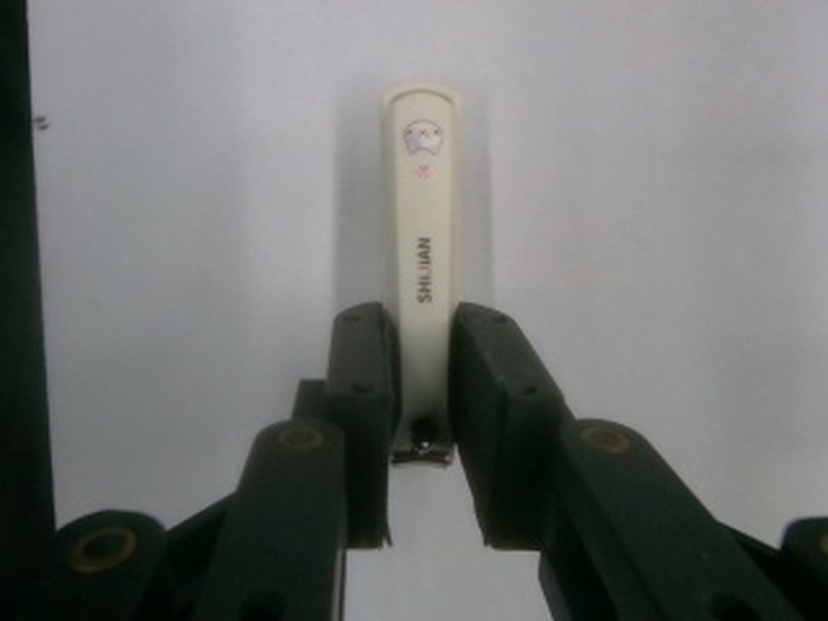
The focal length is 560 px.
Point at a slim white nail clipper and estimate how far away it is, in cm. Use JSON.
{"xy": [423, 104], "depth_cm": 8.6}
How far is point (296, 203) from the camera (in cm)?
12.7
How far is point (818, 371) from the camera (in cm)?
13.8
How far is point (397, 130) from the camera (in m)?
0.09
